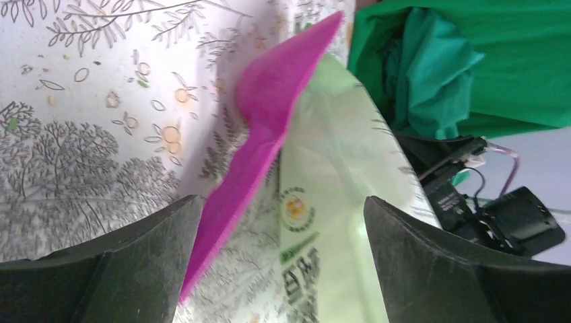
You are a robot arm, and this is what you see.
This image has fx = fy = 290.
Question: Looking at this photo, what's the depth of the light green printed bag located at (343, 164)? Give it in cm. Leave out the unit.
Answer: 22.4

Question: gripper has to go left to reach the light green printed bag? Answer yes or no.
Answer: no

